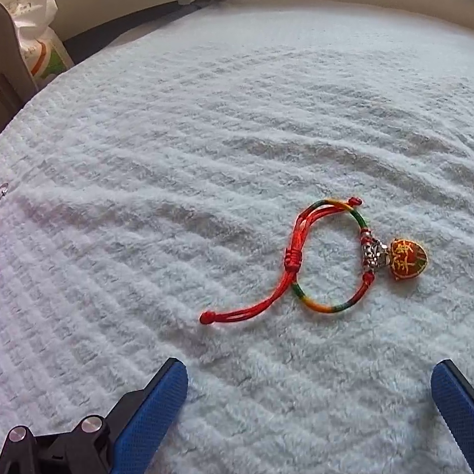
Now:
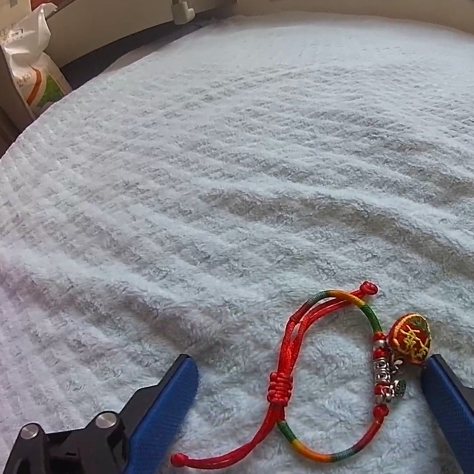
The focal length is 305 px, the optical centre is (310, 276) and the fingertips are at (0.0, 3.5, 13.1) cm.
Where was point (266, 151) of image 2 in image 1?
[275, 112]
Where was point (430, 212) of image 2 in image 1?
[404, 159]
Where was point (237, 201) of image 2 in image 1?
[254, 145]
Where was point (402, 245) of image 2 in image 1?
[381, 178]
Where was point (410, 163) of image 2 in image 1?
[389, 125]
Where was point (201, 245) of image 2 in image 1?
[227, 173]
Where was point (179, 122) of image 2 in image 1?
[196, 89]
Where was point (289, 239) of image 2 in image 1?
[296, 170]
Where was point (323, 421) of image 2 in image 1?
[325, 287]
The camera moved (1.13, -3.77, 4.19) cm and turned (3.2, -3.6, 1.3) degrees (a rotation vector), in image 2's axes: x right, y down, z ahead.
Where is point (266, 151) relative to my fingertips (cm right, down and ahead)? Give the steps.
In image 1: (275, 112)
Lens distortion: too large to triangulate
Estimated depth ≈ 18.6 cm
Right of the camera ≈ -2.8 cm
Down from the camera ≈ -8.2 cm
Offset = (right, down, depth) − fingertips = (-2.8, -8.2, 18.6) − (0.0, 3.5, 13.1) = (-2.8, -11.7, 5.5) cm
Between the fingers? no
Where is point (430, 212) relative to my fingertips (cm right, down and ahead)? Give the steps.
In image 1: (404, 159)
Lens distortion: too large to triangulate
Estimated depth ≈ 15.0 cm
Right of the camera ≈ 6.4 cm
Down from the camera ≈ -3.4 cm
Offset = (right, down, depth) − fingertips = (6.4, -3.4, 15.0) − (0.0, 3.5, 13.1) = (6.4, -6.9, 1.9) cm
Between the fingers? no
